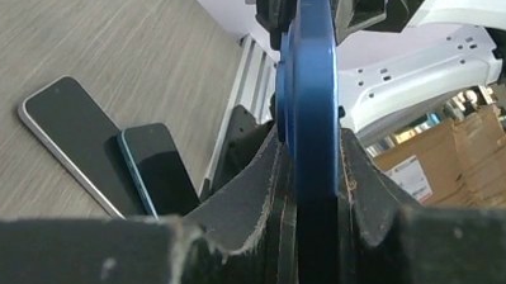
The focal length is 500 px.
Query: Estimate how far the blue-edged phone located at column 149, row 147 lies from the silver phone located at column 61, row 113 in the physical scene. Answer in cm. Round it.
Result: approximately 9 cm
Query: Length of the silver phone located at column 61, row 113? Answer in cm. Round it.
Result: approximately 13 cm
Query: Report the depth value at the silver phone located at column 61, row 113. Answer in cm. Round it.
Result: approximately 41 cm
